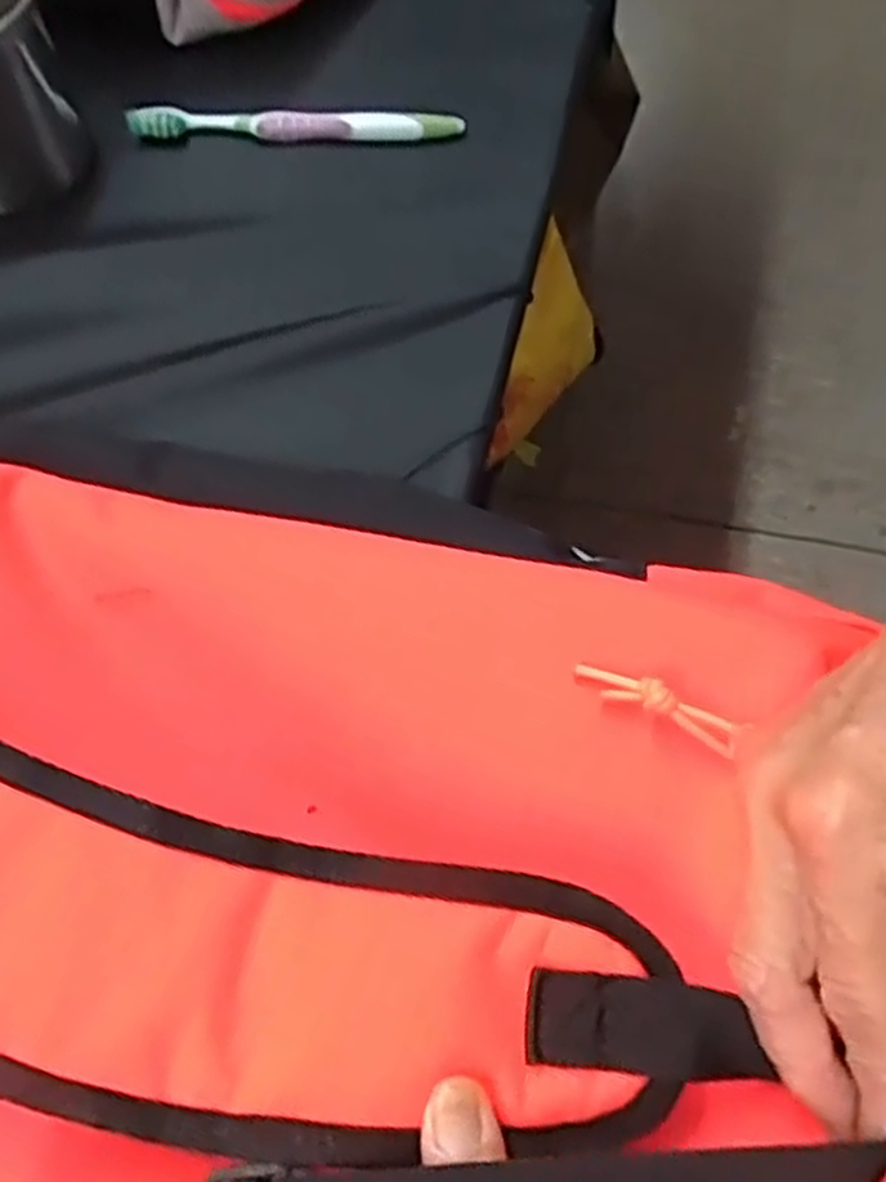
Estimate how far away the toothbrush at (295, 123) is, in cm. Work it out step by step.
Edges: (125, 123), (465, 123)
Actual size across the view ≈ 19.2 cm
Apparent size = 465 - 125 = 340 px
Focal length ≈ 940 px
Depth = focal length * actual size / apparent size = 940 * 19.2 / 340 = 53.1 cm
